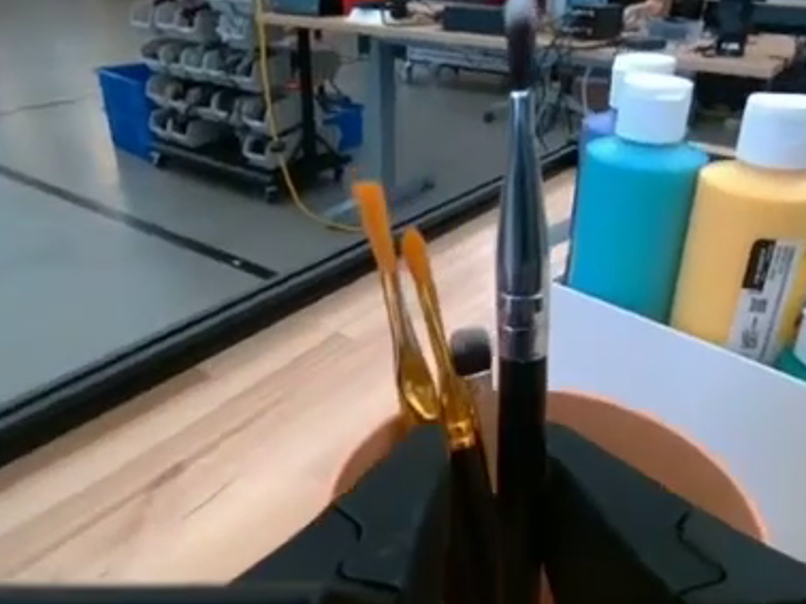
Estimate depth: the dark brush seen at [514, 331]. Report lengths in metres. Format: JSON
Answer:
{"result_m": 0.092}
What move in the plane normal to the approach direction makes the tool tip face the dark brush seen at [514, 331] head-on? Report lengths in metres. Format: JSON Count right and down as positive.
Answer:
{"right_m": 0.001, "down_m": -0.024}
